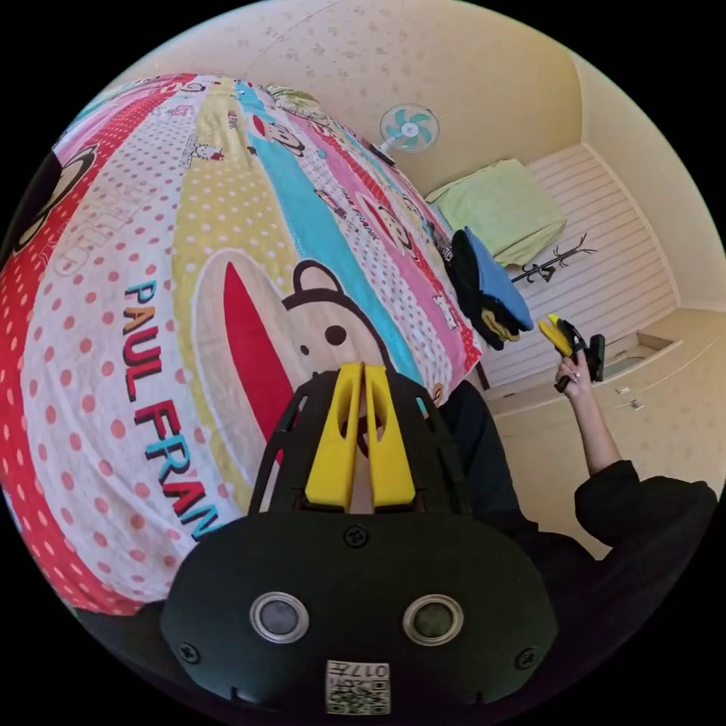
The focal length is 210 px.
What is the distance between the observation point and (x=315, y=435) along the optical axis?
0.263 feet

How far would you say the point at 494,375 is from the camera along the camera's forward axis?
88.77 inches

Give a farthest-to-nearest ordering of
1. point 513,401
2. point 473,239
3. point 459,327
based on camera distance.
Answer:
point 513,401 → point 473,239 → point 459,327

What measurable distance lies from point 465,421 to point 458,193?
2.150 m

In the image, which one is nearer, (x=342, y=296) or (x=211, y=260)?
(x=211, y=260)

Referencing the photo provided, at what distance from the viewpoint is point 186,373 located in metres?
0.085

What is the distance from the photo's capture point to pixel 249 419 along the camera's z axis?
0.103 metres

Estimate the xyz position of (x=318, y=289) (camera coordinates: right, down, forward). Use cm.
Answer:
(-4.0, -7.1, 17.6)

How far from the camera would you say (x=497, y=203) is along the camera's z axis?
132.8 cm

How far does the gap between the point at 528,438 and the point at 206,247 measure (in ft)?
4.819

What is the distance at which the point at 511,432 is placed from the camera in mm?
1139

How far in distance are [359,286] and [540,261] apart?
7.507 ft

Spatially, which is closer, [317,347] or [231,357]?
[231,357]

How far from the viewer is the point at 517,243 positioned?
1.382 m

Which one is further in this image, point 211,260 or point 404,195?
point 404,195

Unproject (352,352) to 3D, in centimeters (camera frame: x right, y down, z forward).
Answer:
(-0.9, -1.4, 17.2)

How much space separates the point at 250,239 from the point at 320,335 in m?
0.104

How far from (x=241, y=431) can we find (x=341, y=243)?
24.8cm

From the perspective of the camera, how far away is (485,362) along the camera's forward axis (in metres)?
2.248

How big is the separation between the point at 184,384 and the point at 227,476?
1.97 inches

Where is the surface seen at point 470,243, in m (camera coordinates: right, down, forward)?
(0.331, -0.398, 0.551)

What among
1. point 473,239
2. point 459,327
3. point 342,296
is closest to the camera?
point 342,296

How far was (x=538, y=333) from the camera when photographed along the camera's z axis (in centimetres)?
178.5
